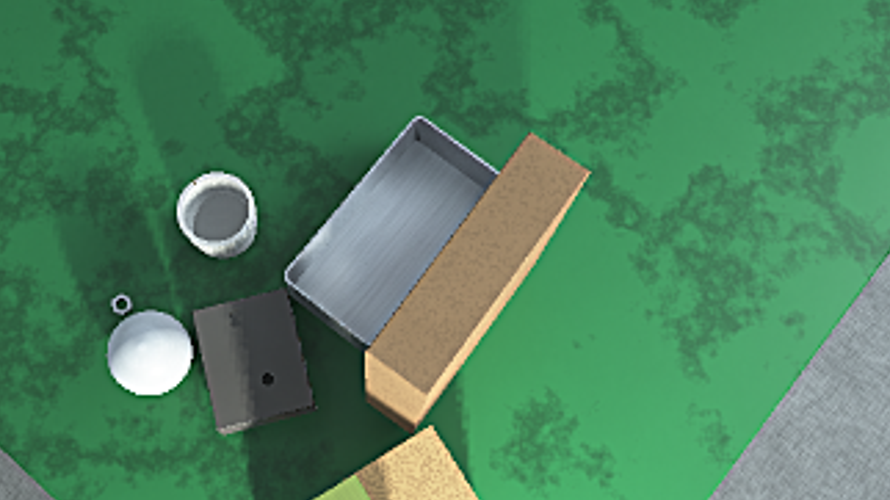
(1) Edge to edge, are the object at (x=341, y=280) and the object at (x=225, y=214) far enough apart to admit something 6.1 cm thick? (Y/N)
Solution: N.
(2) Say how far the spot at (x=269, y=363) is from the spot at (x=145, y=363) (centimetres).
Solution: Around 8.2 cm.
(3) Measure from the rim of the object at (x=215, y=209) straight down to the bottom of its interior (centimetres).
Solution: Around 3.5 cm.
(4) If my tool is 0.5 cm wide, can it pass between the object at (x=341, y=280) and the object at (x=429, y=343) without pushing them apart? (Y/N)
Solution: Y.
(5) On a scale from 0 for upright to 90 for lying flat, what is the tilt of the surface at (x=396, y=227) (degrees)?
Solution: Around 90 deg.
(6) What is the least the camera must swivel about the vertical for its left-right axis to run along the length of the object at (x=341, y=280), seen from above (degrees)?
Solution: Around 53 deg.
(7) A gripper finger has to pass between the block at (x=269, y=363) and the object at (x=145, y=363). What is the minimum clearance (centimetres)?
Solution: Around 0.6 cm.
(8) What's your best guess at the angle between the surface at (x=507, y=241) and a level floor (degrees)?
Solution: Around 0 deg.
